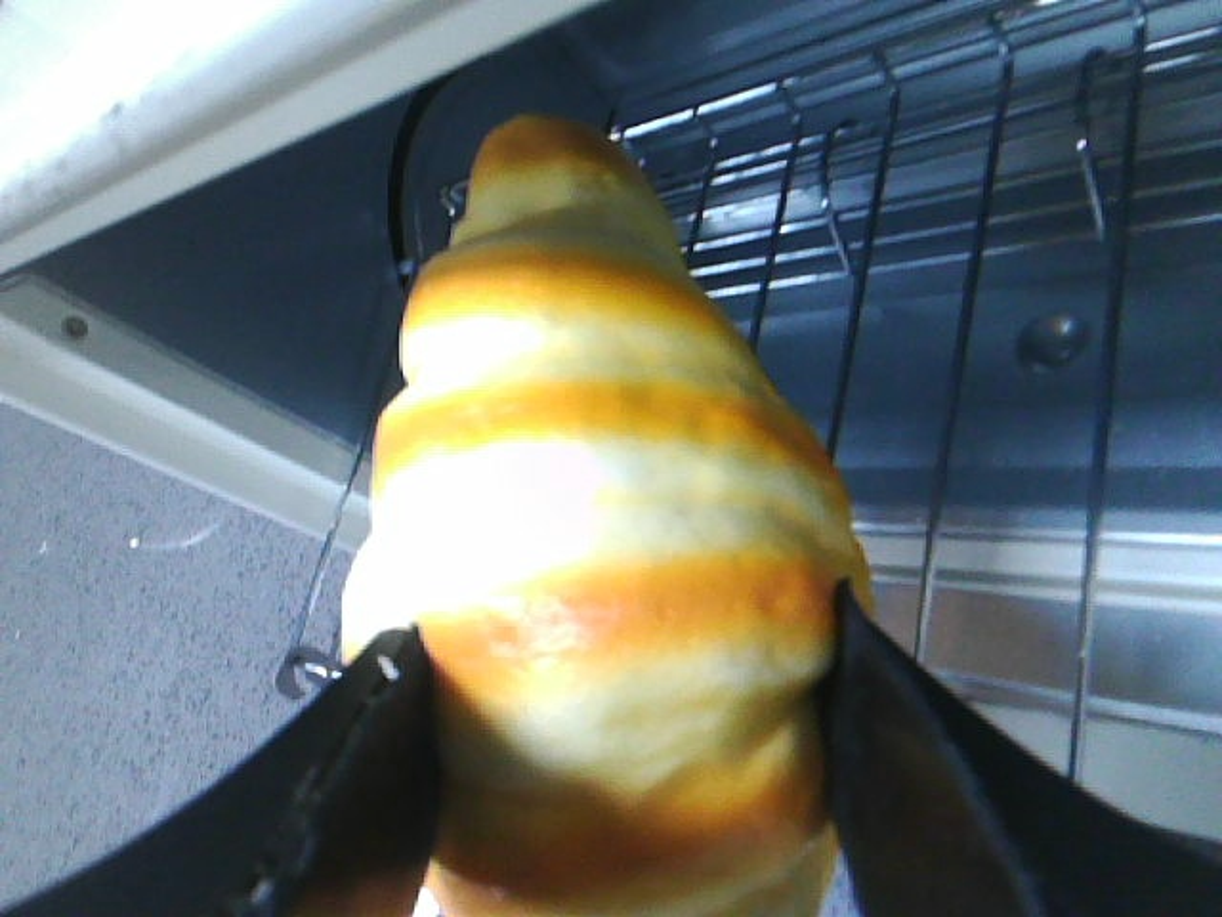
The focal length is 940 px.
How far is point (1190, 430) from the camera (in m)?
0.20
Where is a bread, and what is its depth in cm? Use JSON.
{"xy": [613, 539], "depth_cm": 9.8}
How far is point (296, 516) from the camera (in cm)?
28.3
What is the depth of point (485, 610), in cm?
9.9
